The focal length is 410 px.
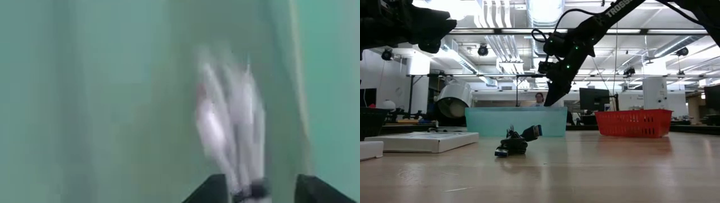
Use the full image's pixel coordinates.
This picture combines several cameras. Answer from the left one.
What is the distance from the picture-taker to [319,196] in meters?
0.087

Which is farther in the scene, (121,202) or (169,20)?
(169,20)

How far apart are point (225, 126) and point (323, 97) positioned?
5.8cm

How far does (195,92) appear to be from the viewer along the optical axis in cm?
19.4

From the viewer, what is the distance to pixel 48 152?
19.1 cm

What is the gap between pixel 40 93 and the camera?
198 millimetres

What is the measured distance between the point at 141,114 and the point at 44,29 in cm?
6.3

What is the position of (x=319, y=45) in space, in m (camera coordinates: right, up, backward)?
(0.068, 0.027, -0.195)

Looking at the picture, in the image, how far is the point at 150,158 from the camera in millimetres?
188

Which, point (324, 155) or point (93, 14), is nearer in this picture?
point (324, 155)

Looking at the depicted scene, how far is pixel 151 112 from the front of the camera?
0.634 ft

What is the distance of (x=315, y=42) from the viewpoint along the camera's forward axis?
196mm

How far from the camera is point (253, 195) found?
0.484 feet

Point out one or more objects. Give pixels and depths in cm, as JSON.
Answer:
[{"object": "bin floor", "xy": [81, 91], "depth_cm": 19.8}]

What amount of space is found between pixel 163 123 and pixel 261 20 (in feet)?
0.228

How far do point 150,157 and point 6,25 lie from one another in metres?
0.094

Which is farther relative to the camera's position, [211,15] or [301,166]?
[211,15]

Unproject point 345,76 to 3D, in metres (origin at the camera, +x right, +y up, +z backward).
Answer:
(0.080, 0.012, -0.192)
